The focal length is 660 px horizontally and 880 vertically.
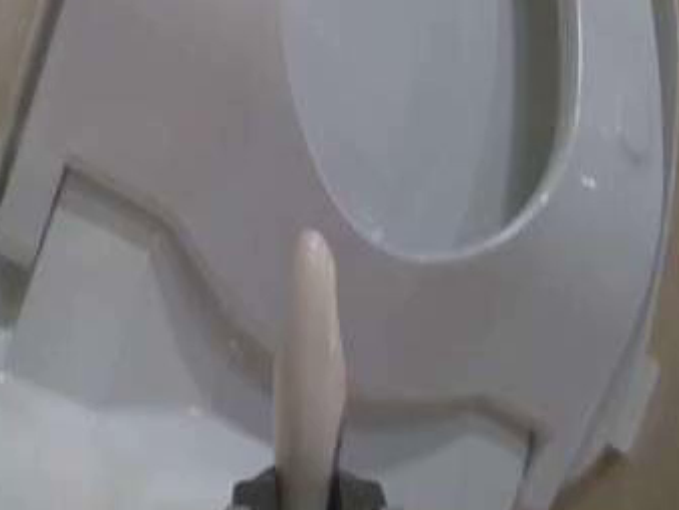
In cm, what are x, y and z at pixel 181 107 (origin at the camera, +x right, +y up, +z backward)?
(-8.1, 5.6, -32.5)

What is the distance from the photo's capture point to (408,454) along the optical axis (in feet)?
1.322

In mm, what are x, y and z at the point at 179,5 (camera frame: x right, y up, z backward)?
(-81, 93, -321)

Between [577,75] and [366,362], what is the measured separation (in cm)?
19.7

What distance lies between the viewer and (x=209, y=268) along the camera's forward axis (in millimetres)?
340

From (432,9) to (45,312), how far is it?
0.299 meters

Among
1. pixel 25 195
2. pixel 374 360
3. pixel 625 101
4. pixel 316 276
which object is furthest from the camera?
pixel 625 101

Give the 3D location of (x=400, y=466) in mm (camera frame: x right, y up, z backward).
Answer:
(35, -98, -402)

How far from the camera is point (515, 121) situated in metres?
0.462

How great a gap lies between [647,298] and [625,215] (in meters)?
0.042

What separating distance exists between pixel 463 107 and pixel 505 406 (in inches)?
6.15

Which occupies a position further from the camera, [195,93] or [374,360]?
[374,360]

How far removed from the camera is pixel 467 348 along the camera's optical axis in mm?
400

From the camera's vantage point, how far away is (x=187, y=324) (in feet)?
1.149

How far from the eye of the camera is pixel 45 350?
318 millimetres

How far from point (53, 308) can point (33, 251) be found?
2.4cm

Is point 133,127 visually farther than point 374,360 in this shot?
No

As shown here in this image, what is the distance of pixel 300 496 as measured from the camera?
0.181 meters

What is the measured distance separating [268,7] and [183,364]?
15.0cm

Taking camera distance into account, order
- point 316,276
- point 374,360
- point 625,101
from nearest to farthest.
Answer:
point 316,276 → point 374,360 → point 625,101

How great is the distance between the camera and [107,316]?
33.1 centimetres

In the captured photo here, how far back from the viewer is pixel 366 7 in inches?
17.36

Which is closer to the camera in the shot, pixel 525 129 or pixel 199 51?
pixel 199 51
